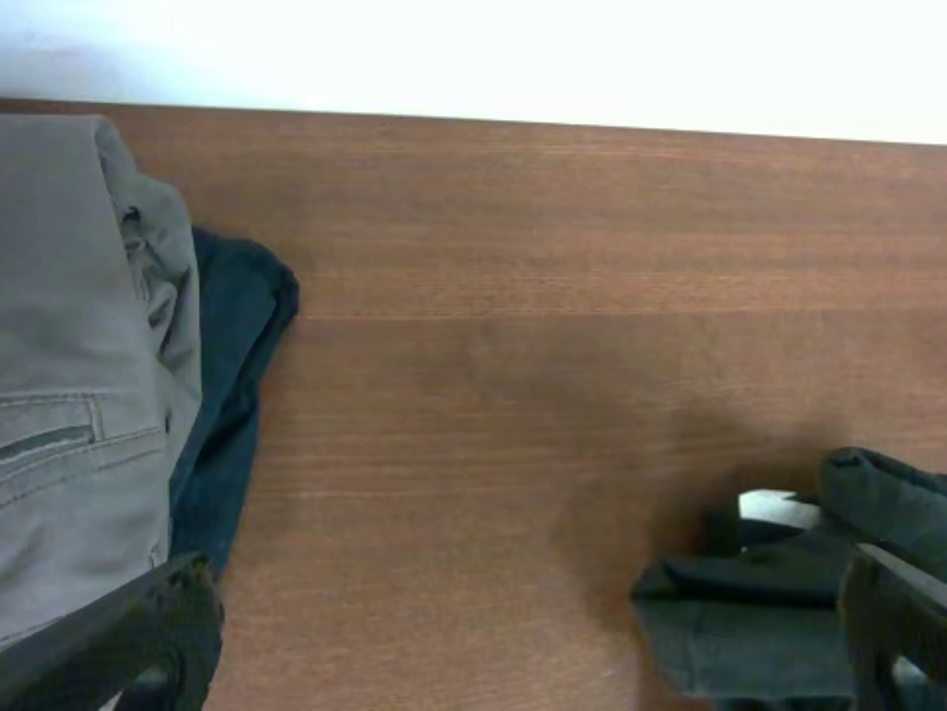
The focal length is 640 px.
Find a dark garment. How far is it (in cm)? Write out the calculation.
Pixel: (249, 293)
Edges: (217, 573), (248, 241)
Size in the image = sqrt((248 - 217)**2 + (573 - 241)**2) = 333 px
Real size ~ 17.0 cm
Depth = focal length * real size / size in the image = 640 * 17.0 / 333 = 32.7 cm
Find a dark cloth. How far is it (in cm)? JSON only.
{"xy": [736, 613], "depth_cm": 30.3}
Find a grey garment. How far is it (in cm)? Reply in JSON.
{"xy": [48, 253], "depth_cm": 24.8}
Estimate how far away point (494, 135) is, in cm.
44.1
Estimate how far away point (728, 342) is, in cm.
42.5
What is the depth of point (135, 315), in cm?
26.3
